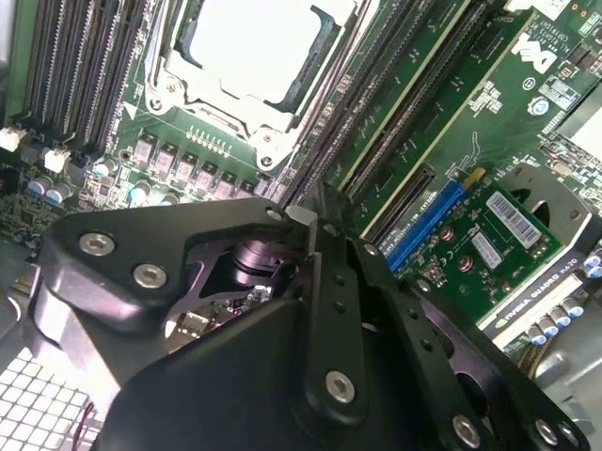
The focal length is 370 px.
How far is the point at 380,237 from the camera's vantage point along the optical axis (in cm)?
19.7

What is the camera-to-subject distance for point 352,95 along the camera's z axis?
16.2cm

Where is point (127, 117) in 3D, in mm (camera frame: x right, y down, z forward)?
(-80, -49, 172)

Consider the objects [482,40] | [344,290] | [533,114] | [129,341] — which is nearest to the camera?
[129,341]

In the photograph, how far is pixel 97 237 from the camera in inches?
2.91

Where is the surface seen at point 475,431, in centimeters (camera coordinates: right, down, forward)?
(3.2, 3.8, 6.6)

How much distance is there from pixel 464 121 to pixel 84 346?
0.549 feet

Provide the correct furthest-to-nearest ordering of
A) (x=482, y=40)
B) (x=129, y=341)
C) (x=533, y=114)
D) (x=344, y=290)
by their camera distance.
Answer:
(x=533, y=114) → (x=482, y=40) → (x=344, y=290) → (x=129, y=341)

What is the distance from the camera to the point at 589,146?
0.536 feet

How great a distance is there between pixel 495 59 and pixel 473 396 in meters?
0.108

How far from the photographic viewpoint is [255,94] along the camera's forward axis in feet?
0.520

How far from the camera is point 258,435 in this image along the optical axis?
5.6 cm

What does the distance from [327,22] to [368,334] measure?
11.8 centimetres

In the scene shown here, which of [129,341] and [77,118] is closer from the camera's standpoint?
[129,341]

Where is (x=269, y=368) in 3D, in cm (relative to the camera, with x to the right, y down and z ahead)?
(-0.5, 2.7, 6.8)

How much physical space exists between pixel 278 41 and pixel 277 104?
0.025 meters

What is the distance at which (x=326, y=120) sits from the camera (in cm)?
16.9

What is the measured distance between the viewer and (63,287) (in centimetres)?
6.7

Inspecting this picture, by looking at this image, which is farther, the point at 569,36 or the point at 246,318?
the point at 569,36

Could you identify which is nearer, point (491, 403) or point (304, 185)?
point (491, 403)

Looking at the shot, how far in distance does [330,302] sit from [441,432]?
0.108 ft

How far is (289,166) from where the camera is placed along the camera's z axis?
0.181 metres

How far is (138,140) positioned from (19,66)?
0.058 metres
